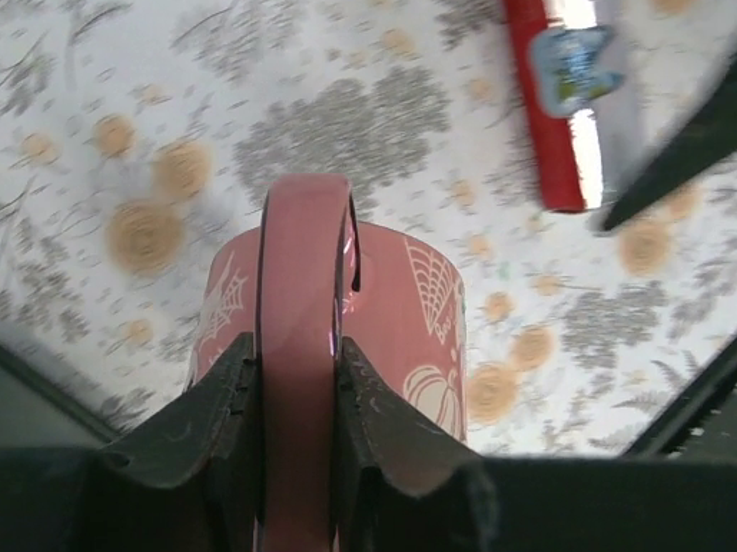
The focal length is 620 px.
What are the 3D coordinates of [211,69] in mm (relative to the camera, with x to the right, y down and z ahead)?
(-84, -110, 319)

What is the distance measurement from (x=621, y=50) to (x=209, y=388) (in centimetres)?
33.8

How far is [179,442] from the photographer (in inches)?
3.12

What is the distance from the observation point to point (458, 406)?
17.1 cm

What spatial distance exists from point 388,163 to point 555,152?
0.321 ft

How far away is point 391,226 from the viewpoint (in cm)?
36.9

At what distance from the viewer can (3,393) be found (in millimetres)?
306

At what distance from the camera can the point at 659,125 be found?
42.4 cm

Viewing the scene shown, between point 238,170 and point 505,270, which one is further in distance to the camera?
point 505,270

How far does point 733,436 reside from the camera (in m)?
0.491

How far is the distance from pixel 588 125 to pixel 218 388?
1.022 ft

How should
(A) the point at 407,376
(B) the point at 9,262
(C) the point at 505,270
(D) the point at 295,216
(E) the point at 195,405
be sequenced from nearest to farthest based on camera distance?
(E) the point at 195,405
(D) the point at 295,216
(A) the point at 407,376
(B) the point at 9,262
(C) the point at 505,270

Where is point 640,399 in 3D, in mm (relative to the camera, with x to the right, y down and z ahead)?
(191, 88, 456)

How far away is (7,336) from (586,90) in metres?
0.340

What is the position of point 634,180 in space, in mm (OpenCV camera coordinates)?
(75, -27, 183)

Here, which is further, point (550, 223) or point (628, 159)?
point (550, 223)

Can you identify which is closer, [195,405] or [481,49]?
[195,405]

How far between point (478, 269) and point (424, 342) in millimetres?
235

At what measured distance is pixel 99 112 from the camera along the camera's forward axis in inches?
11.94

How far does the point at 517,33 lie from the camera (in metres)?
0.365

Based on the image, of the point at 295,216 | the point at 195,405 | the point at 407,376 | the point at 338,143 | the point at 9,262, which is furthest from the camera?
the point at 338,143

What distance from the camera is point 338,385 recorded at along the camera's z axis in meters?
0.110

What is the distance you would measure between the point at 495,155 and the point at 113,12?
0.232 metres
